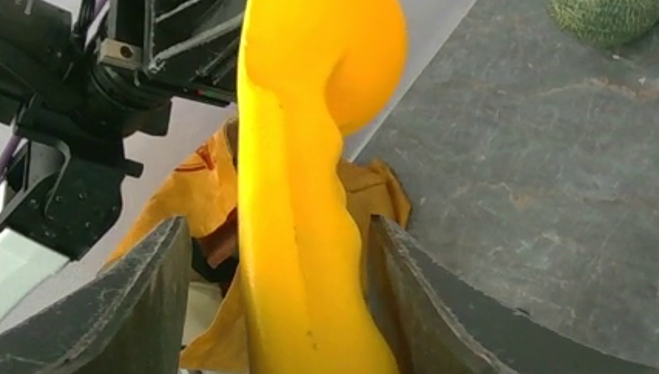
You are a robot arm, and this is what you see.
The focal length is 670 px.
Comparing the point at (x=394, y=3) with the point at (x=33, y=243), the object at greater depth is the point at (x=33, y=243).
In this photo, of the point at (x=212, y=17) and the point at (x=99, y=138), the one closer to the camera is the point at (x=212, y=17).
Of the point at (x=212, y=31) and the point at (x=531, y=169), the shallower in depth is the point at (x=212, y=31).
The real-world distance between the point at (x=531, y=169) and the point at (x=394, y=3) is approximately fifty-seven centimetres.
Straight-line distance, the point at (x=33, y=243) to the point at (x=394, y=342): thirty-five centimetres.
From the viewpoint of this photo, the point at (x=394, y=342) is eleven centimetres away.
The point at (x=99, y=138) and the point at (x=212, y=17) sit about fourteen centimetres from each other.
